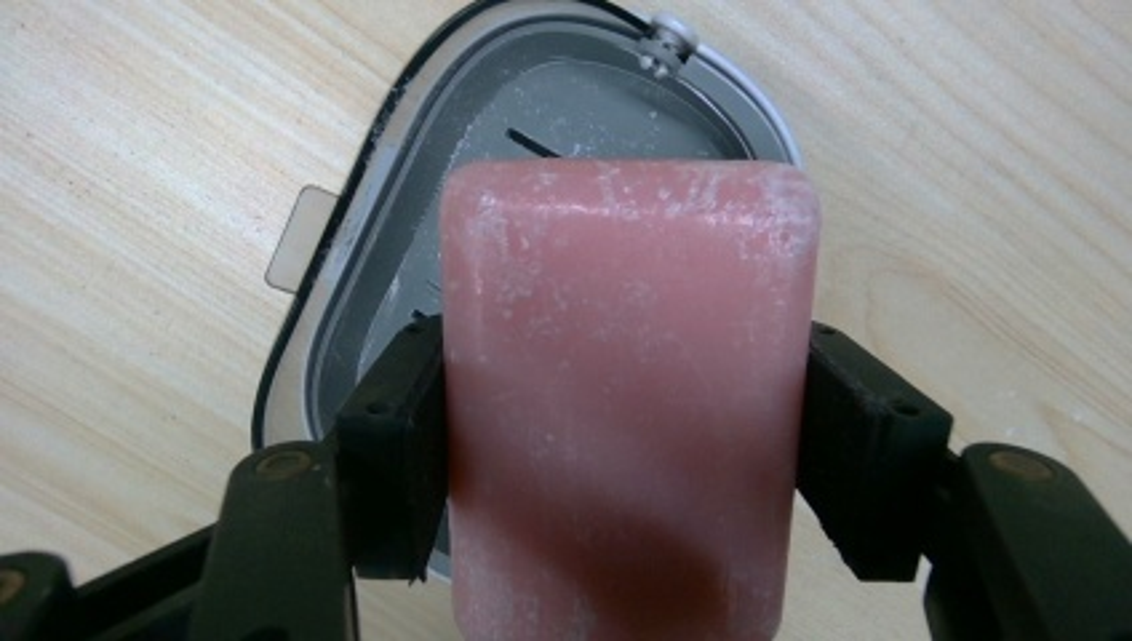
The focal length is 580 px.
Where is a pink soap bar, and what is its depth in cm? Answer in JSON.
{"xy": [631, 265], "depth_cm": 7.4}
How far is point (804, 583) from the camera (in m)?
0.192
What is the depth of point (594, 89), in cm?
12.9
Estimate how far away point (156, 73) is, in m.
0.156
